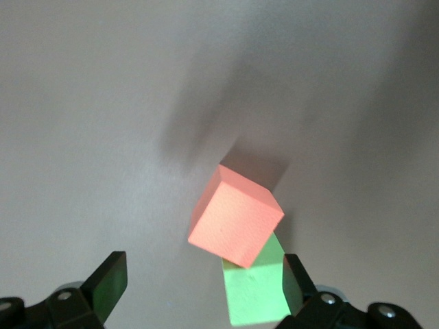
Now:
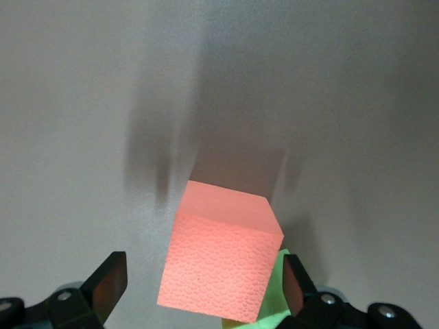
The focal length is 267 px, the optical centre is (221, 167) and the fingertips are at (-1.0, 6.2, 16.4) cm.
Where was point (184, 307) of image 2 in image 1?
[205, 247]
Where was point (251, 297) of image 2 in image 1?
[251, 249]
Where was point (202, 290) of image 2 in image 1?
[221, 238]
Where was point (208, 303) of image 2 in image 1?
[222, 248]
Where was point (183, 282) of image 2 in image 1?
[210, 229]
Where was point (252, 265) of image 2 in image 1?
[258, 228]
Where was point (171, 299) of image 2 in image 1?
[198, 240]
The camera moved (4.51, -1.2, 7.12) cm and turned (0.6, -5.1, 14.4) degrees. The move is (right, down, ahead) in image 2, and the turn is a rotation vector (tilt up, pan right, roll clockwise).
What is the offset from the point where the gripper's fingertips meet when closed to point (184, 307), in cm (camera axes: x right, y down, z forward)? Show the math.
Match in image 1: (205, 247)
Lens distortion: small
With the camera's turn undone = (205, 247) rotated by (-0.6, 5.1, -14.4) degrees = (249, 249)
Parallax in x = 249 − 184 = 65 px
Pixels from centre = 249 − 221 = 28 px
Depth = (focal length × move right − pixels from centre × move ahead) ÷ parallax = (267 × 4.51 − 28 × 7.12) ÷ 65 = (1204.17 − 199.36) ÷ 65 = 1004.81 ÷ 65 = 15.5 cm
Right of the camera = (x − centre x) × depth ÷ focal length = (184 − 221) × 15.5 ÷ 267 = -2.1 cm
Down from the camera = (y − centre y) × depth ÷ focal length = (307 − 167) × 15.5 ÷ 267 = 8.1 cm
From the fingertips = (right, down, depth) − fingertips = (-2.1, 8.1, 15.5) − (-1.0, 6.2, 16.4) = (-1.1, 1.9, -0.9) cm
Is that point where the fingertips would close? no
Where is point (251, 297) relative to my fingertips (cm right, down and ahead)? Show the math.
Match in image 1: (251, 249)
Lens distortion: small
With the camera's turn undone = (251, 249) rotated by (-0.6, 5.1, -14.4) degrees = (296, 240)
Parallax in y = 240 − 297 = -57 px
Pixels from centre = 240 − 167 = 73 px
Depth = (focal length × move down − pixels from centre × move ahead) ÷ parallax = (267 × (-1.2) − 73 × 7.12) ÷ (-57) = (-320.4 − 519.76) ÷ (-57) = -840.16 ÷ (-57) = 14.7 cm
Right of the camera = (x − centre x) × depth ÷ focal length = (251 − 221) × 14.7 ÷ 267 = 1.7 cm
Down from the camera = (y − centre y) × depth ÷ focal length = (297 − 167) × 14.7 ÷ 267 = 7.2 cm
From the fingertips = (right, down, depth) − fingertips = (1.7, 7.2, 14.7) − (-1.0, 6.2, 16.4) = (2.7, 1.0, -1.7) cm
Is that point where the fingertips would close? maybe
